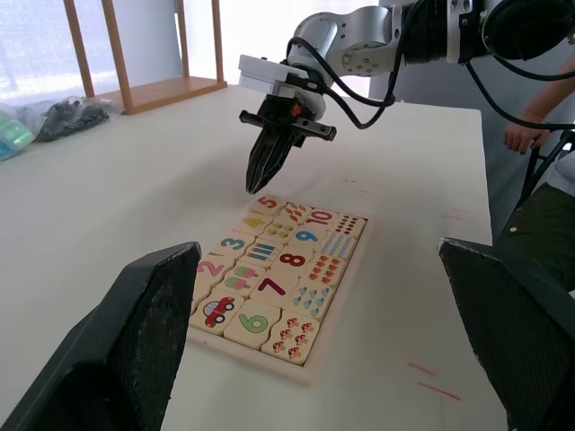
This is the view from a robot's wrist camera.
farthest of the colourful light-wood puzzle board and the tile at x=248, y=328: the colourful light-wood puzzle board
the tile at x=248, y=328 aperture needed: 1.0 inches
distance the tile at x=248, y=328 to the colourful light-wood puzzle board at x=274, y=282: 1.8 inches
